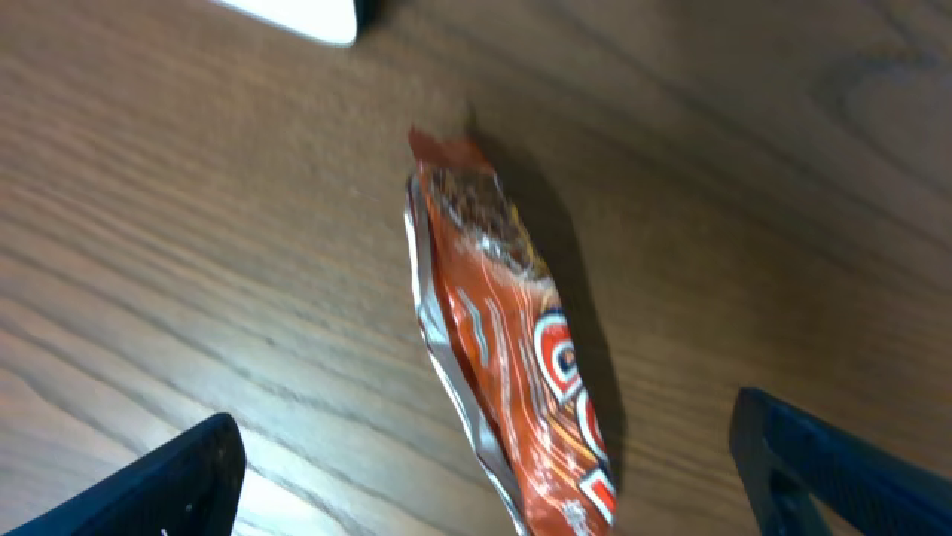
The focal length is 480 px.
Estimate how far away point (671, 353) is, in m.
0.203
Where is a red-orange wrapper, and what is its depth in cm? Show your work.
Position in the image: (494, 326)
Opposite edges: (430, 356), (563, 315)
Size in the image = √((563 − 430)² + (356 − 315)²) = 139 px
True size ≈ 5.2 cm
Distance from the camera = focal length × true size ÷ size in the image = 480 × 5.2 ÷ 139 = 18.0 cm
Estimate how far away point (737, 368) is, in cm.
20.5
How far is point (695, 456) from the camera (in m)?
0.206
